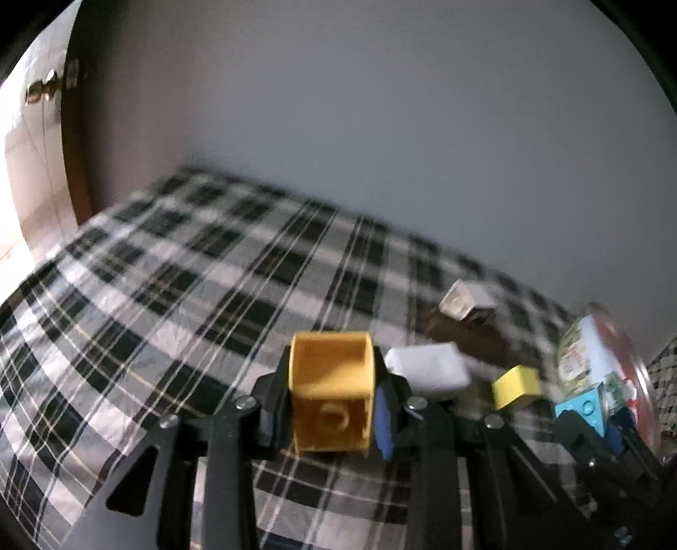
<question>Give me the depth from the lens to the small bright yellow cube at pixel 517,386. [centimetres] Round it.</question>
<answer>14 cm</answer>
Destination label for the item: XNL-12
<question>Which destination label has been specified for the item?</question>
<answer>The specified destination label is XNL-12.</answer>
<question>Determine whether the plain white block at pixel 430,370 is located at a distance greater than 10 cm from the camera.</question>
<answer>Yes</answer>
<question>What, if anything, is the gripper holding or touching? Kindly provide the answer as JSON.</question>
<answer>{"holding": "orange-yellow block-like object with a hollow upper section"}</answer>
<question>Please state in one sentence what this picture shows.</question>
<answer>The picture shows a robotic gripper in front of a plaid-covered surface on which several small objects rest beside a plain grey wall.</answer>
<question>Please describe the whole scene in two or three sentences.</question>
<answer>A surface covered with black, white and grey plaid fabric extends alongside a plain grey wall, with part of a door and its knob visible at the upper left. Dark gripper fingers reach in from the bottom of the view, and small items in white, yellow, blue and brown lie towards the right. A rounded container with a colourful label is also visible at the right edge.</answer>
